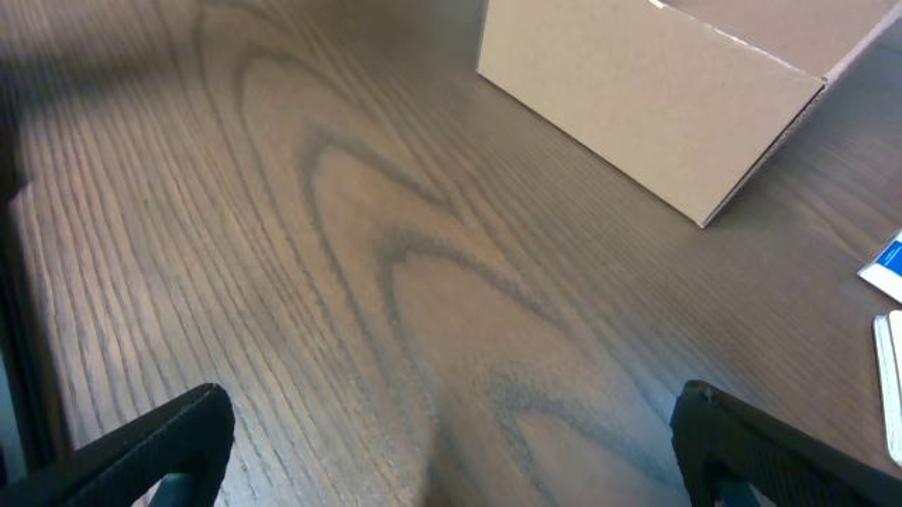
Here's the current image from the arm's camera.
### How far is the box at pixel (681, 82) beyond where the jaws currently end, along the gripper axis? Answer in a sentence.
Projected onto the approach axis, the distance from the fingertips to the box at pixel (681, 82) comes to 16.4 centimeters.

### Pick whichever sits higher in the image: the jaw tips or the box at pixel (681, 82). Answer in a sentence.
The box at pixel (681, 82) is higher in the image.

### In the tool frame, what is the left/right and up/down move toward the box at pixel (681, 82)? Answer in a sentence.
Getting the TCP in line with the box at pixel (681, 82) takes 11.3 centimeters right and 5.4 centimeters up.

